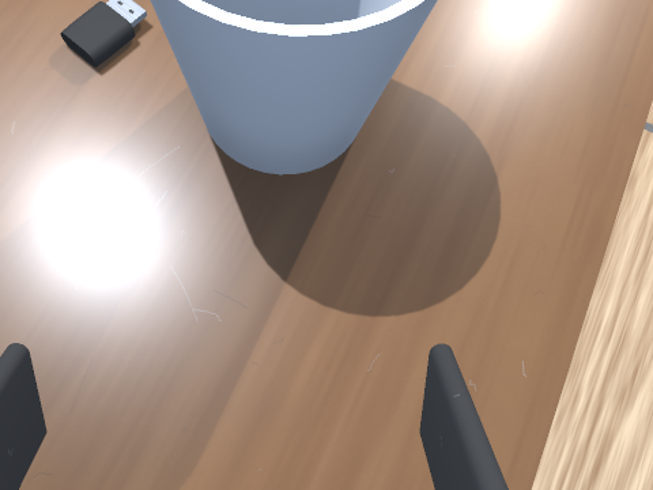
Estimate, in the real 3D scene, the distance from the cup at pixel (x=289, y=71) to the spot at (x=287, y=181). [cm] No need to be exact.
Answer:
8 cm
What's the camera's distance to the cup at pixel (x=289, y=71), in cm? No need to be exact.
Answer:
15 cm
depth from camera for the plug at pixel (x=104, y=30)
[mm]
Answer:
229 mm
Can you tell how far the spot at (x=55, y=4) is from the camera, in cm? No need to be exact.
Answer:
24 cm
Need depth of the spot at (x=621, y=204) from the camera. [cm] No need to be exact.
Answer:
23 cm
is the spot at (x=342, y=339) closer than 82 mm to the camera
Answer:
No
